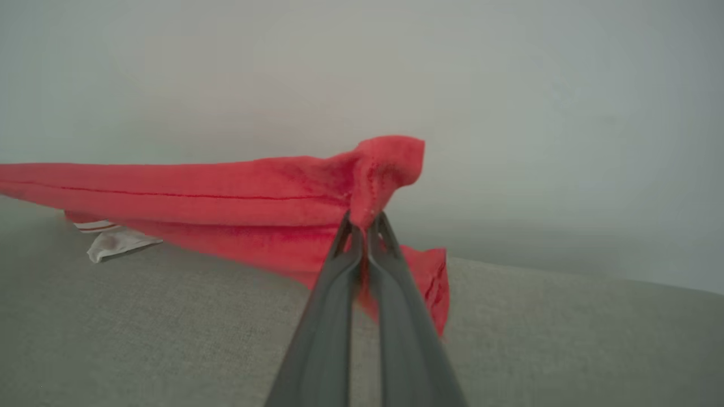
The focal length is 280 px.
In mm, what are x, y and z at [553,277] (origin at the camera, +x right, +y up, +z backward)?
(185, -74, -262)

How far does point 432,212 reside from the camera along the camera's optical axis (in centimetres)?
38.1

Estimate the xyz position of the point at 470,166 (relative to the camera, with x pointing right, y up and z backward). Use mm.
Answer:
(126, 40, -319)

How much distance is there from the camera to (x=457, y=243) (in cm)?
41.4

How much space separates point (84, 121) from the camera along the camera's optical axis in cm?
38.1

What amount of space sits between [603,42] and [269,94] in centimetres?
30.7

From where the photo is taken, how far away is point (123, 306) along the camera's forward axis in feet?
0.756

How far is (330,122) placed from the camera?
311 millimetres

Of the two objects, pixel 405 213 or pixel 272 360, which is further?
pixel 405 213

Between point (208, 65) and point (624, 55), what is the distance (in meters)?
0.384

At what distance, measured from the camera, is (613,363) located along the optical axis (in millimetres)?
191

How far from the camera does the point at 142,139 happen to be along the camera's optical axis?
385 millimetres

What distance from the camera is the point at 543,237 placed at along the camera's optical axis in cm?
37.5

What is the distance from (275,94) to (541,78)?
0.259m

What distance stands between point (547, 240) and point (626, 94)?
20.8cm

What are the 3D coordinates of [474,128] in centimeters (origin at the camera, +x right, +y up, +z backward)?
(11.8, 7.5, -28.6)

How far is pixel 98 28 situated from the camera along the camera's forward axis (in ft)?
0.916

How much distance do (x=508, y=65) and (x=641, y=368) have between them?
0.257 meters

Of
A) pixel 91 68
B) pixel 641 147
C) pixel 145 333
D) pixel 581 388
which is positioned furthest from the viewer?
pixel 91 68

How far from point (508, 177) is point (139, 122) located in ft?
1.562

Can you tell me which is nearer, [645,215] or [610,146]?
[610,146]

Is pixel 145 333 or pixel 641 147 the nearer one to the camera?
pixel 145 333

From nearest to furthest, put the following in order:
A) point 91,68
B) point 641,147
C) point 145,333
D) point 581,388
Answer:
point 581,388 < point 145,333 < point 641,147 < point 91,68
